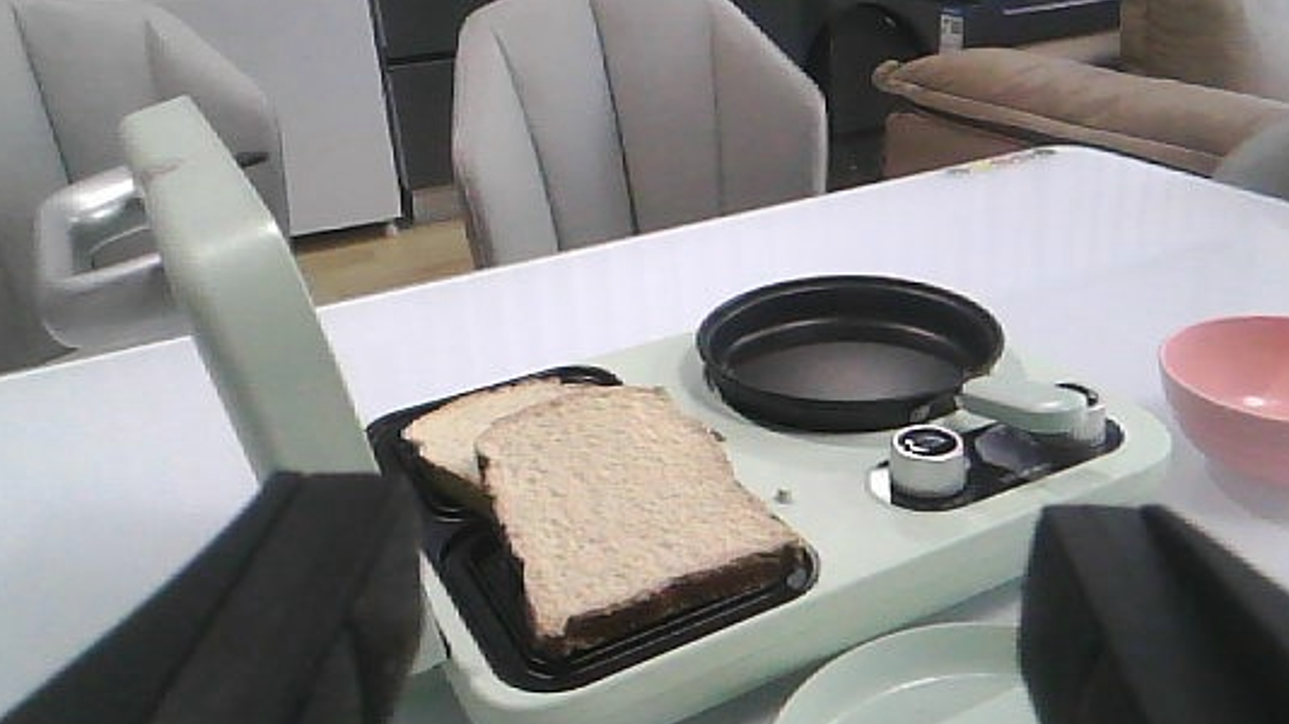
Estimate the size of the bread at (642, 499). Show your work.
Physical size ≈ 9.9 cm
Edge pixels: (504, 543), (732, 472)
Size in the image = √((732 − 504)² + (543 − 472)²) = 239 px
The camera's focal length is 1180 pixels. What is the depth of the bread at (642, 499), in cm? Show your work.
Distance from the camera = focal length × physical size ÷ size in the image = 1180 × 9.9 ÷ 239 = 48.9 cm
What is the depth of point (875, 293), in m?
0.710
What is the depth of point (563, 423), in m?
0.533
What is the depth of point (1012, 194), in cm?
110.3
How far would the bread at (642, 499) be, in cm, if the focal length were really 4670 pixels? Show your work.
Distance from the camera = focal length × physical size ÷ size in the image = 4670 × 9.9 ÷ 239 = 193.4 cm
